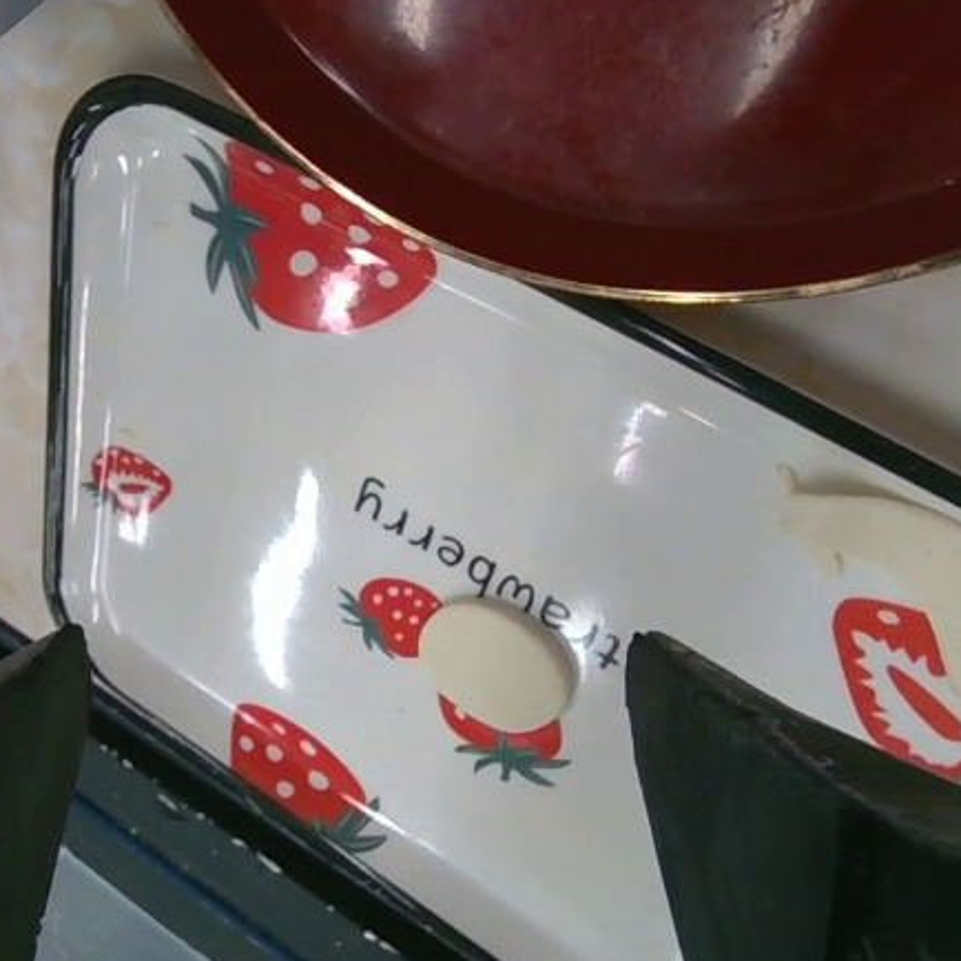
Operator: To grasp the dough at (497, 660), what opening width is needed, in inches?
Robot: 2.0in.
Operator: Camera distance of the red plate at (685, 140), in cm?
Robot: 21.3cm.
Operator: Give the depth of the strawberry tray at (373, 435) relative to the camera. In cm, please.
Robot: 29.9cm.
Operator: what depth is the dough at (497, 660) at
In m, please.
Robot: 0.312m.
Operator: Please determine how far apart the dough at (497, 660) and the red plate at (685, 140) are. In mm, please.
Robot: 167mm.
